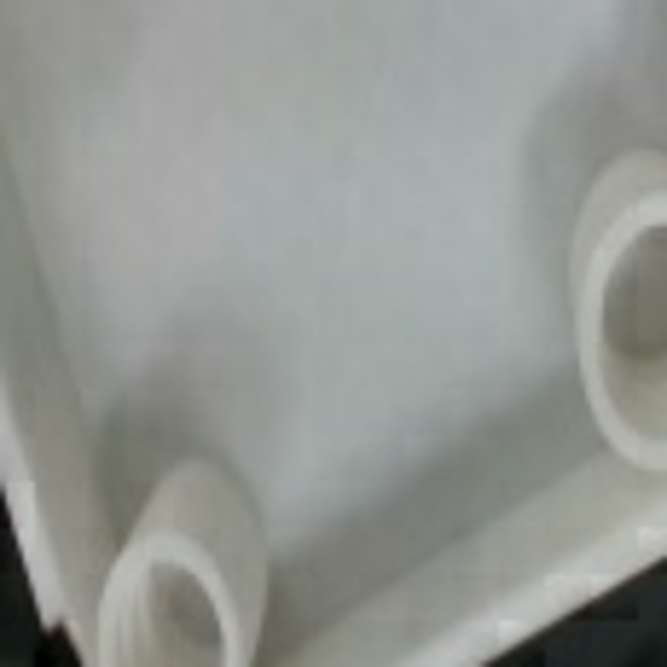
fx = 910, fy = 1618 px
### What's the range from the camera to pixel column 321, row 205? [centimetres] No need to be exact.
Maybe 22cm.

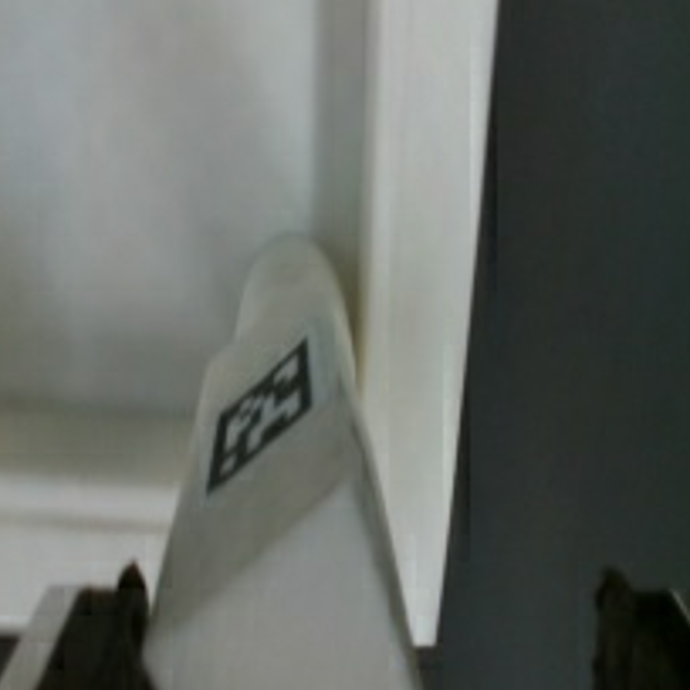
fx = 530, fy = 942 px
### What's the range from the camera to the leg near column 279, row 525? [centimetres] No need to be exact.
Maybe 7cm.

